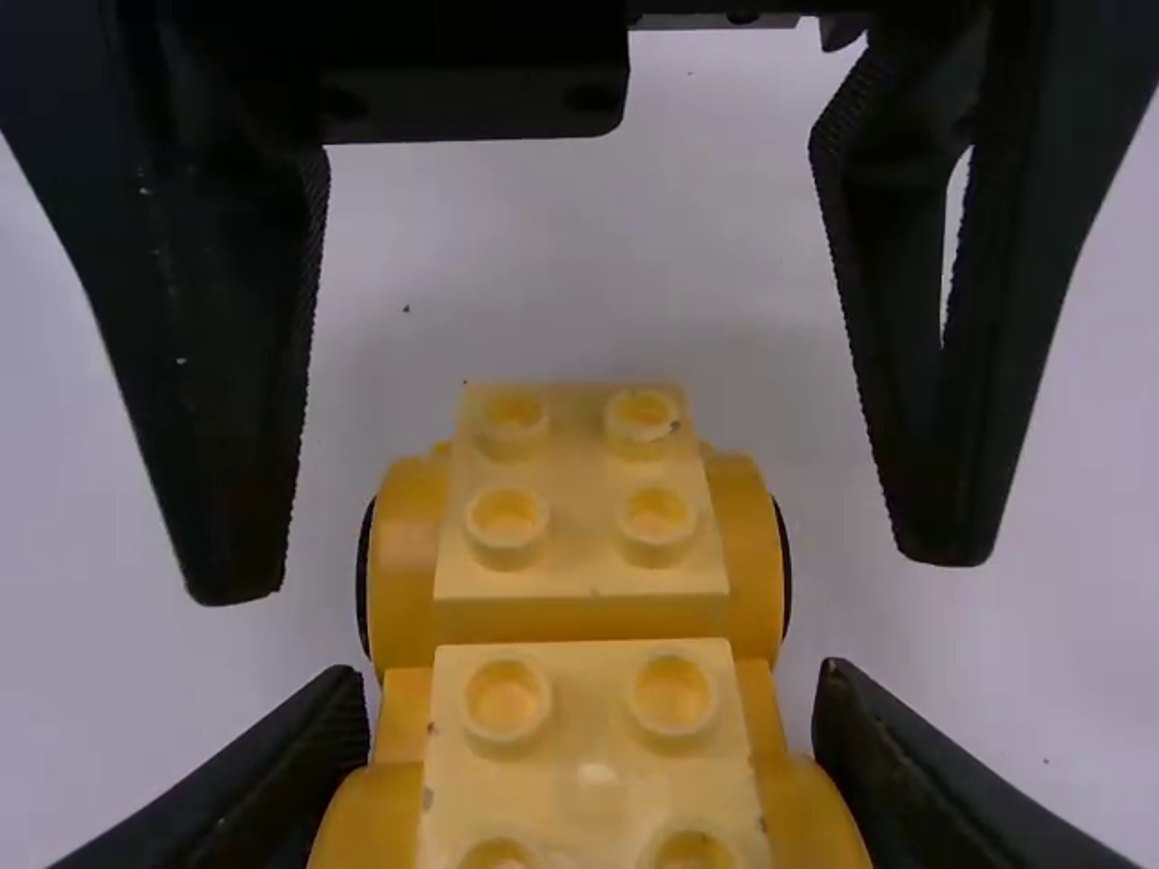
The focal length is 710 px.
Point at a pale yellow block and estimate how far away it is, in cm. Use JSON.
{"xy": [582, 589], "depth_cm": 7.9}
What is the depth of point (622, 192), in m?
0.215
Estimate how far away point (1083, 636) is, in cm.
12.1
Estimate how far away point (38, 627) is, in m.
0.119
